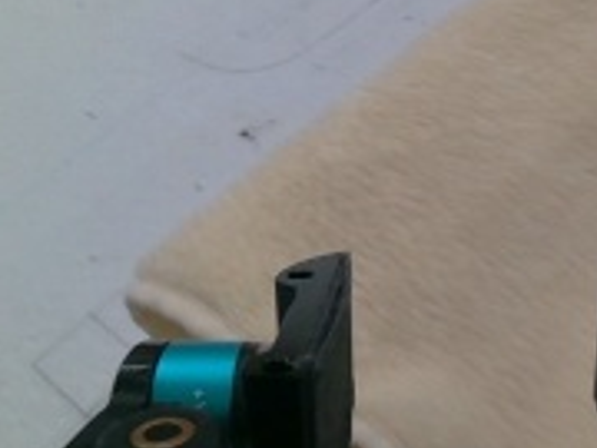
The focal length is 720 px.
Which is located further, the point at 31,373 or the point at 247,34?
the point at 247,34

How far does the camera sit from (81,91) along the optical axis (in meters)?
0.28

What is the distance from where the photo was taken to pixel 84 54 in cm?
29.2

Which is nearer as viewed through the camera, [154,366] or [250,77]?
[154,366]

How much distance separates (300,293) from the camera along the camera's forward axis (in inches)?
3.64

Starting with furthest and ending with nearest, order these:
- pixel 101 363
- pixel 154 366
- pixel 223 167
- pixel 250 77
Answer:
pixel 250 77
pixel 223 167
pixel 101 363
pixel 154 366

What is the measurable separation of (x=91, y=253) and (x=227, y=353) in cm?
15.3

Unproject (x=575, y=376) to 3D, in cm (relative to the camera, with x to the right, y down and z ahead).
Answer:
(6.4, 3.5, 15.8)

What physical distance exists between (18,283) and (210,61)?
0.11 metres

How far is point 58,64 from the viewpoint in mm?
290

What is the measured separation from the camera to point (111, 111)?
0.879 ft

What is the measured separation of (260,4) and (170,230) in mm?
119

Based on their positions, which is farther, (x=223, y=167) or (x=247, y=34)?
(x=247, y=34)

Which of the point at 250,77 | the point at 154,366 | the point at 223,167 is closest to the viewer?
the point at 154,366

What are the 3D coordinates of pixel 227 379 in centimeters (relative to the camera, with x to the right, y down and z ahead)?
(-0.7, 1.7, 7.9)

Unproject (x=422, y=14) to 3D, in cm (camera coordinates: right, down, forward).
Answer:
(5.0, -8.2, 28.5)

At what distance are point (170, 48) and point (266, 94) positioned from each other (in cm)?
4.8

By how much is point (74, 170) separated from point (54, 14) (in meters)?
0.09

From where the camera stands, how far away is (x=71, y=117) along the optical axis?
10.58 inches

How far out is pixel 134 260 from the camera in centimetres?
22.1

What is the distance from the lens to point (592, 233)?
18.3 centimetres

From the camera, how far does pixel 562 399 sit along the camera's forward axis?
15.4cm
